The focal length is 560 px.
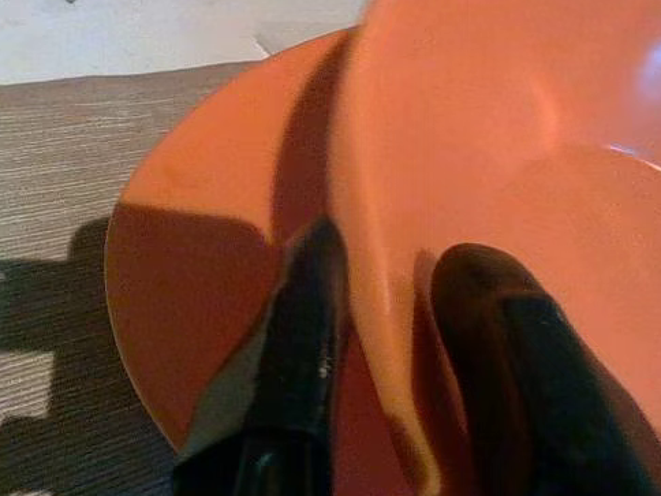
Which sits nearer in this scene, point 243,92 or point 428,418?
point 428,418

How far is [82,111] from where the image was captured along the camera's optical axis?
0.176m

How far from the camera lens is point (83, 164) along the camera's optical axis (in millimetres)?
163

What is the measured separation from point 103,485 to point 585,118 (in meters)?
0.154

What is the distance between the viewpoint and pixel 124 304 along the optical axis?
12.1 cm

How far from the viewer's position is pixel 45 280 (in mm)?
140

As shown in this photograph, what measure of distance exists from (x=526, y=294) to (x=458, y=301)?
1.0 centimetres

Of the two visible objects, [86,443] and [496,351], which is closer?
[496,351]

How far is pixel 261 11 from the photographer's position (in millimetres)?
233

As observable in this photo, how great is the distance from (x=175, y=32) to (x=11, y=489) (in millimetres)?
165

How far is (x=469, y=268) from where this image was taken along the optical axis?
86mm

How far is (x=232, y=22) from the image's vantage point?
22.4 centimetres

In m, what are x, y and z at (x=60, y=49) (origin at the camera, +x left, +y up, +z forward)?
(0.095, 0.070, 0.194)

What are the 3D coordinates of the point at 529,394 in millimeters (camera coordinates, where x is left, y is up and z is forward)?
(-23, -17, 62)

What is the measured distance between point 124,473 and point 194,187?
6.7 cm

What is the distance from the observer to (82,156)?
0.165 metres

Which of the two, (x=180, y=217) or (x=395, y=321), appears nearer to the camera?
(x=395, y=321)

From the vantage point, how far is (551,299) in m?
0.077

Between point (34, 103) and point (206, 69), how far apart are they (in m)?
0.058

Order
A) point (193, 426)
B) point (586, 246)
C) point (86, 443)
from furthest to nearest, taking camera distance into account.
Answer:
point (586, 246), point (86, 443), point (193, 426)

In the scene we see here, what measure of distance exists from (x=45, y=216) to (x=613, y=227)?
6.15 inches

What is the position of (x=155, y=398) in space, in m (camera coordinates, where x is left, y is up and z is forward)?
(0.035, -0.030, 0.112)

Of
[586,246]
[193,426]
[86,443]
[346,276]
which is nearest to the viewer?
[193,426]
